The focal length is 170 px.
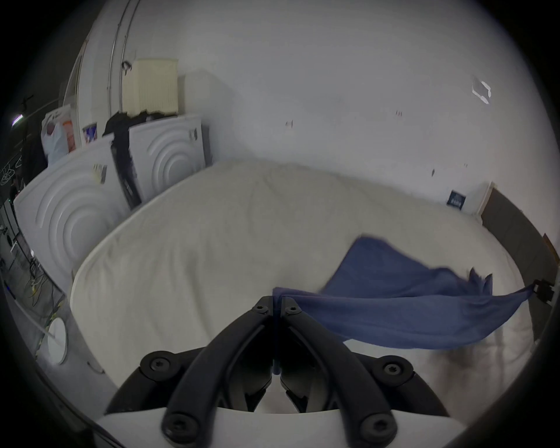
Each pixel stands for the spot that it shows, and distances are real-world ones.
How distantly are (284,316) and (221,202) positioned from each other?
538 mm

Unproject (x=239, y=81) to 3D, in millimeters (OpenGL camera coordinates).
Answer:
(-273, 949, -809)

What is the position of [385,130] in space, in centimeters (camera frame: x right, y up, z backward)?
(61.1, 55.0, -73.8)

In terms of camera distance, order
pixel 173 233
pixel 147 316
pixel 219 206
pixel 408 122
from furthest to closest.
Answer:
pixel 408 122
pixel 219 206
pixel 173 233
pixel 147 316

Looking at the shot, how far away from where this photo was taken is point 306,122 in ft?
2.861

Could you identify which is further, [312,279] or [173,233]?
[173,233]

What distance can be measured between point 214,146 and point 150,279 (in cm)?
114.1

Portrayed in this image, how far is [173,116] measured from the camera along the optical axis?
0.808m

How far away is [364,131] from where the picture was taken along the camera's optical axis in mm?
789

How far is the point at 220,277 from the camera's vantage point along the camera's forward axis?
12.71 inches

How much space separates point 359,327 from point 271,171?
767 millimetres

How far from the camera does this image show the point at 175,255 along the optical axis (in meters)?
0.355

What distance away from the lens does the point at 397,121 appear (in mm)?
679

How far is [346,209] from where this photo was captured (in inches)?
22.37

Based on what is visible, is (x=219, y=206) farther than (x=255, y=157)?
No

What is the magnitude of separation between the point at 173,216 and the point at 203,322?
38.2 centimetres

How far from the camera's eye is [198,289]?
293mm

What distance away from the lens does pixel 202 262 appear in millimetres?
348

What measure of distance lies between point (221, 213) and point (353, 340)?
0.485m

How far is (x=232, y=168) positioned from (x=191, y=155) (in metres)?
0.378

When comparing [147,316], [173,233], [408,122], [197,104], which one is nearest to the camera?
[147,316]

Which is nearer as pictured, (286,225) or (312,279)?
(312,279)

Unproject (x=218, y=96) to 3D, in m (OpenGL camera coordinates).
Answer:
(-0.438, 0.911, -0.901)
